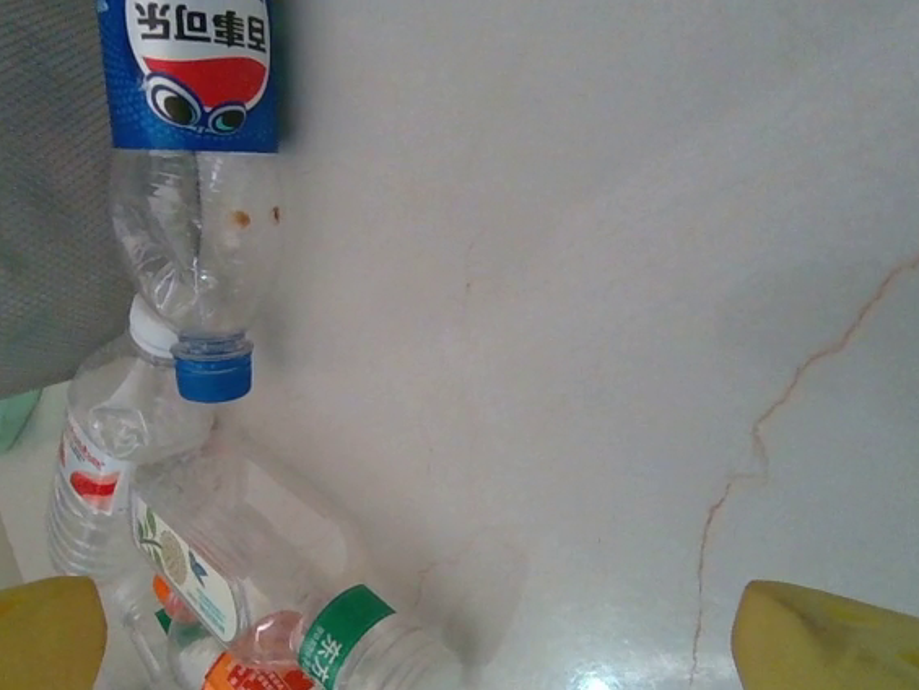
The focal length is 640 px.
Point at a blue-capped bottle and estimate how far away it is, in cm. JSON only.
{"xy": [187, 54], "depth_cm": 19.8}
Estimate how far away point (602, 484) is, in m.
0.183
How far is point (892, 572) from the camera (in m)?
0.138
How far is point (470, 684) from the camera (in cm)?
24.2
